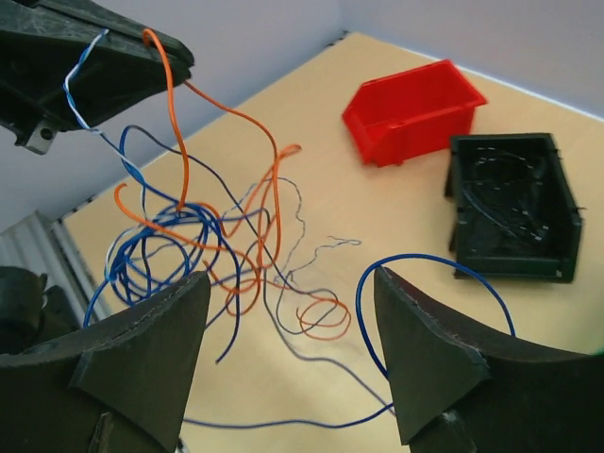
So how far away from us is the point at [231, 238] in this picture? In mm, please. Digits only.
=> 542
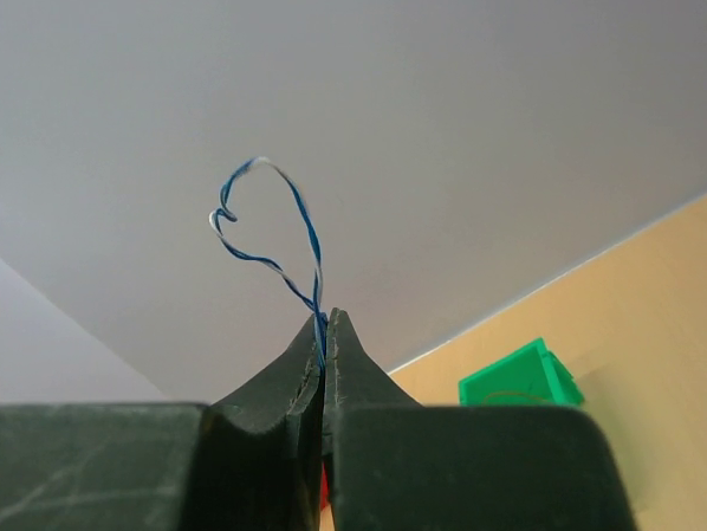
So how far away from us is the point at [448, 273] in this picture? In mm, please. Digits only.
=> 794
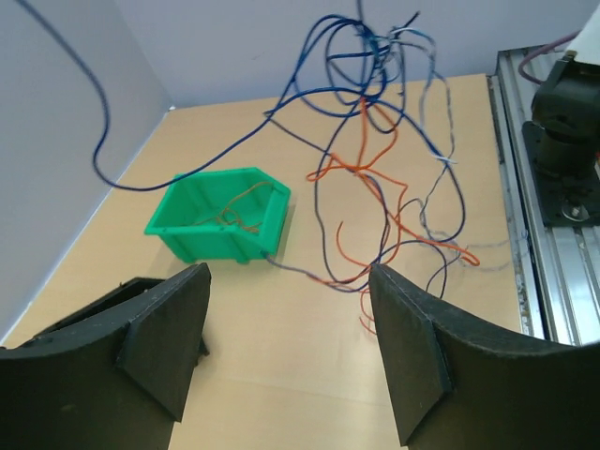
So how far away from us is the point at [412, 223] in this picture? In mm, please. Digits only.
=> 501
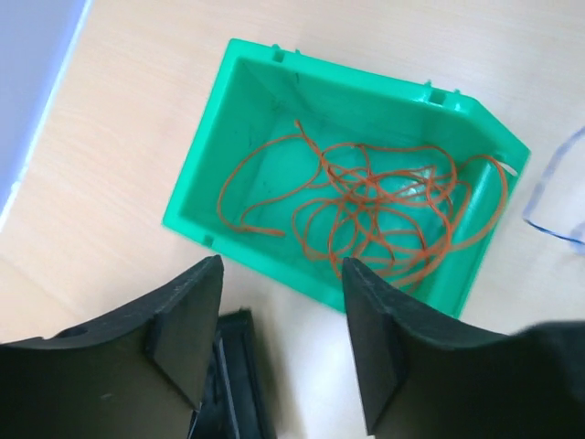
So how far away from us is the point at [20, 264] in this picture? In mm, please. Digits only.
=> 357
